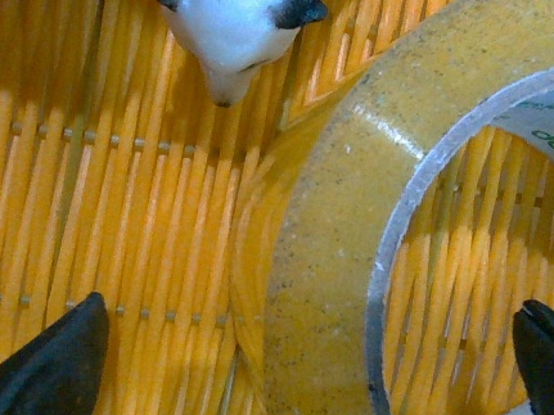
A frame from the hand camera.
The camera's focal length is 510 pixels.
Prompt: camera to the spot at (334,123) distance pls
(in centimeters)
Response: 7.1 cm.

Prompt: What depth would a depth sensor at the camera report for the spot at (388,228) (centimeters)?
Response: 7.3 cm.

Prompt: Of the spot at (404,26) and the spot at (58,344), which one is farther from the camera?
Response: The spot at (404,26).

